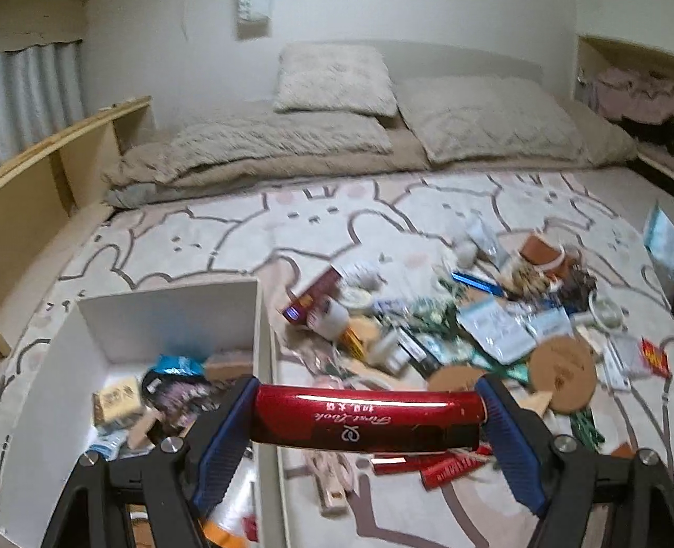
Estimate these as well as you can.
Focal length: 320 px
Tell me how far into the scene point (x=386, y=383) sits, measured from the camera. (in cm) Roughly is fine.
Estimated at 33 centimetres.

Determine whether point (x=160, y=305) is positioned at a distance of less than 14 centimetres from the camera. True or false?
False.

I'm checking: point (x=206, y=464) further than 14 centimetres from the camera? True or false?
False.

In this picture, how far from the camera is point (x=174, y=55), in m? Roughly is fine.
Maybe 0.91 metres.

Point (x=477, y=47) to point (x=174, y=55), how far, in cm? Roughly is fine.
Close to 122 centimetres.

